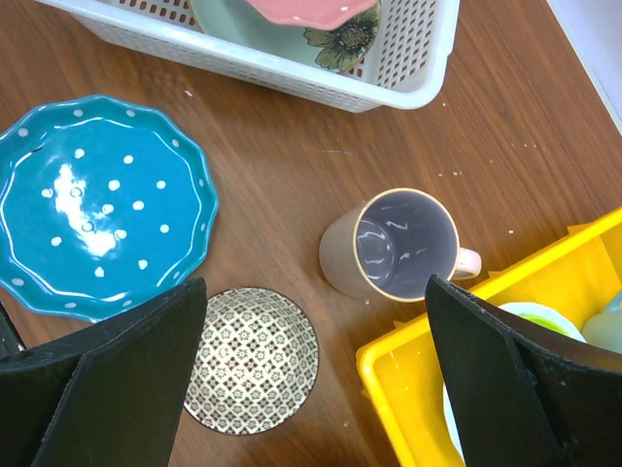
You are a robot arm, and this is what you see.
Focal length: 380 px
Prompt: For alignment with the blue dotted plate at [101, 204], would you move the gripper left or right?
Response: Left, that's it.

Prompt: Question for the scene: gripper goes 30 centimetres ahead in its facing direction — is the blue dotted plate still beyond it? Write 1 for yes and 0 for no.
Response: 0

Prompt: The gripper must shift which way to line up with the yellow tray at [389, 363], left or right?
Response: Pretty sure it's right.

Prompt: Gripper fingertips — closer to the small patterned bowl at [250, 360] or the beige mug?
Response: That's the small patterned bowl.

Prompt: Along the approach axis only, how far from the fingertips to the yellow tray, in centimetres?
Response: Approx. 7.0 centimetres.

